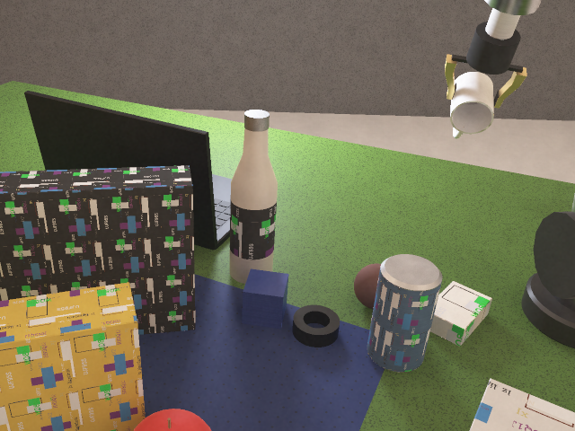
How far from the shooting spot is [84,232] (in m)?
0.615

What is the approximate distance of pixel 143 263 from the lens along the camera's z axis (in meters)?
0.649

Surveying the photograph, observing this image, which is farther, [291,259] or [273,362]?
[291,259]

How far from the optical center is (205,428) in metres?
0.509

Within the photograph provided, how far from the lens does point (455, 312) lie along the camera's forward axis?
73.1cm

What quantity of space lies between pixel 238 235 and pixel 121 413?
296 mm

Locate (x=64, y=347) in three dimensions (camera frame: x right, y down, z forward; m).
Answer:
(-0.179, 0.106, 0.472)

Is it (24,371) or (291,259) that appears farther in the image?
(291,259)

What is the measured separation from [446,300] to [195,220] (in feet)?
1.180

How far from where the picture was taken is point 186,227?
2.094ft

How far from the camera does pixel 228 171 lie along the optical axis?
1102 millimetres

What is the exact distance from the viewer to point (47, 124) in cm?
86.1

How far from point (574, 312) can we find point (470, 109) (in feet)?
1.511

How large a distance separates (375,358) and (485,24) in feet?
1.897

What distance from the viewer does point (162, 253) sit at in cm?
64.8

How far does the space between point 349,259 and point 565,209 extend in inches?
17.49

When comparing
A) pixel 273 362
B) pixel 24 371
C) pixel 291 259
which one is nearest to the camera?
pixel 24 371

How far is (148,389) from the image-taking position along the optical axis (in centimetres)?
62.5

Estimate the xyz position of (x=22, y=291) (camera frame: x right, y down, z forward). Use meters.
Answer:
(-0.286, 0.082, 0.634)

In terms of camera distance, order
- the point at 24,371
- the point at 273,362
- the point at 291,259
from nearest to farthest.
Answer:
the point at 24,371 < the point at 273,362 < the point at 291,259

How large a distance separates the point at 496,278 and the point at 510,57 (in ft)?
1.151

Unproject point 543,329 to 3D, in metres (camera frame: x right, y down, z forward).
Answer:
(0.318, 0.143, 0.742)
